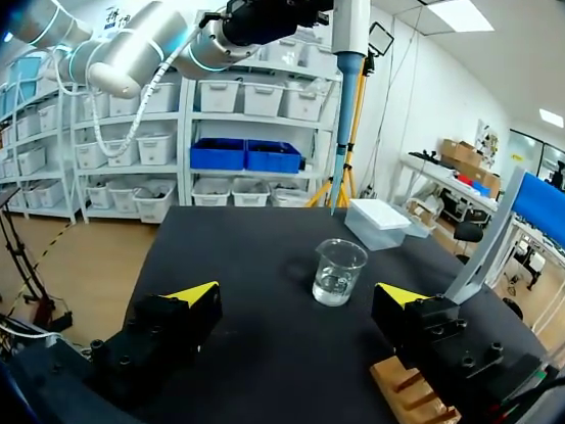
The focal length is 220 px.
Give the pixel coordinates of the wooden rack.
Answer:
(411, 395)

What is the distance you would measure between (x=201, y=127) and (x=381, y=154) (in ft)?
6.89

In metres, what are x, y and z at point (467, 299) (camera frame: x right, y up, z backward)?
(0.361, -0.178, -0.281)

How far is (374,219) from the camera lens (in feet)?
1.36

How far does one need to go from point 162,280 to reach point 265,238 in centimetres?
21.6

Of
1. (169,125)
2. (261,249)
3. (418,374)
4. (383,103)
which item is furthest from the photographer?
(383,103)

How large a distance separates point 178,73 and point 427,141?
10.513ft

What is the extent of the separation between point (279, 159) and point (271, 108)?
15.32 inches

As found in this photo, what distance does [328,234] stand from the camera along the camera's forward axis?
1.545 feet

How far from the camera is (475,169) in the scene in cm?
205.0

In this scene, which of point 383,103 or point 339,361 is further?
point 383,103

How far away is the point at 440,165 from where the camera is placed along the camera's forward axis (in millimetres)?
1755

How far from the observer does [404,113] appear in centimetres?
222.4

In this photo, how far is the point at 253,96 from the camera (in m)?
1.33

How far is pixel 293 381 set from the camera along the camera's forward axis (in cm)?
18.0

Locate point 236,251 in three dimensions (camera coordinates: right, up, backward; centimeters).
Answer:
(-8.4, -7.2, -38.0)

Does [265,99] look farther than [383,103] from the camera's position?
No

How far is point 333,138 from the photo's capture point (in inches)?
63.60
